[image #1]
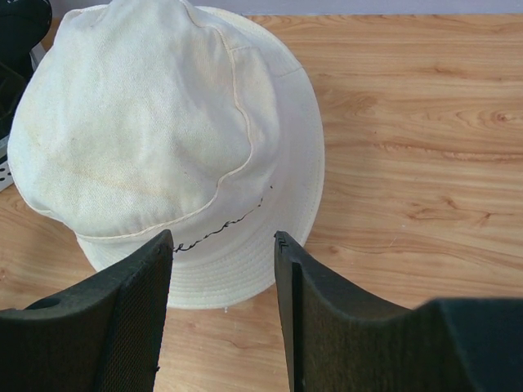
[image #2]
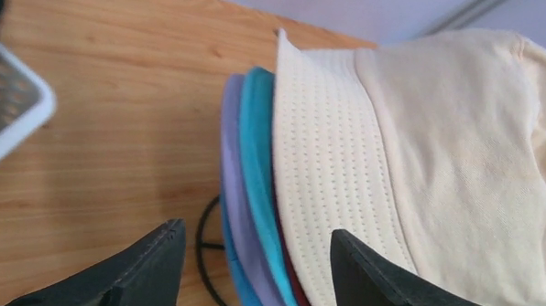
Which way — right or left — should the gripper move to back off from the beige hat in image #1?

right

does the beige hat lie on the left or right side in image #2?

right

